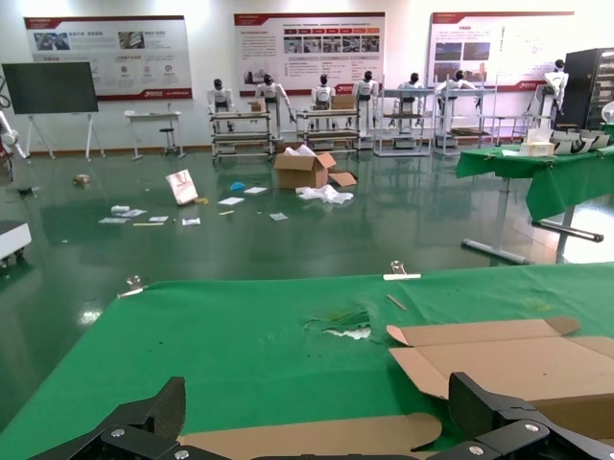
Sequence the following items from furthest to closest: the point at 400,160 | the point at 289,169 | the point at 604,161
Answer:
the point at 400,160 → the point at 289,169 → the point at 604,161

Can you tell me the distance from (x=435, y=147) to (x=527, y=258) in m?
5.248

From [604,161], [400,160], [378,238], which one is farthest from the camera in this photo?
[400,160]

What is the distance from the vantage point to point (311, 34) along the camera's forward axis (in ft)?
23.211

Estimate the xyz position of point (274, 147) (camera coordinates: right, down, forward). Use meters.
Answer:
(-0.558, -1.528, 7.090)

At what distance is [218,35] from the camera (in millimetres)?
6949

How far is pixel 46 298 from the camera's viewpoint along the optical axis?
7.529ft

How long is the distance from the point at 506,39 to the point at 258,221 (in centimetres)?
675.6

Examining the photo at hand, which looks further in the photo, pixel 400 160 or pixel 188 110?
pixel 188 110

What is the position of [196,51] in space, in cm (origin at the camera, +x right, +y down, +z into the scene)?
(-202.9, -331.9, 700.3)

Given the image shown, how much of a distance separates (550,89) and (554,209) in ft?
22.493

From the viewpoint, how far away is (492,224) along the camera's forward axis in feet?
10.679

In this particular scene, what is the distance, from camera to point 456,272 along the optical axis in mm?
776

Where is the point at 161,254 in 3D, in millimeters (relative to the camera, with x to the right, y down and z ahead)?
(-1091, 200, 2869)

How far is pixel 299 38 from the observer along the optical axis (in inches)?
279.09

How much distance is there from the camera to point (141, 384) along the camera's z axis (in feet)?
1.611

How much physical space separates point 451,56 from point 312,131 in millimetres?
3154

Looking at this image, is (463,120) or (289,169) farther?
(463,120)

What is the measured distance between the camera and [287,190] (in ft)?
14.999

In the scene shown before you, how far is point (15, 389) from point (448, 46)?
8.053 metres

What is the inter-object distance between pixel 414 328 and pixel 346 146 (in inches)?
271.41

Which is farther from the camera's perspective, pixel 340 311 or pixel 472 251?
pixel 472 251

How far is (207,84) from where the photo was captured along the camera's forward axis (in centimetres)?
721.8
